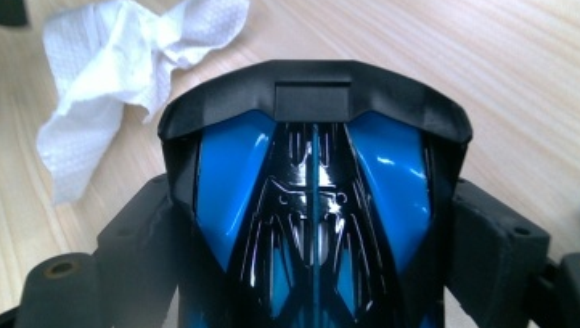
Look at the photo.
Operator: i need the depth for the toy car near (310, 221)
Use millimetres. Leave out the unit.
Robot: 75
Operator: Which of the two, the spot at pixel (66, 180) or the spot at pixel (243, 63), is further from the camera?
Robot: spot at pixel (243, 63)
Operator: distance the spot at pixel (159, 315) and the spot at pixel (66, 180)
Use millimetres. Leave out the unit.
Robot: 124
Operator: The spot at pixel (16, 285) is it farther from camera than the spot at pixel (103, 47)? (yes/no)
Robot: No.
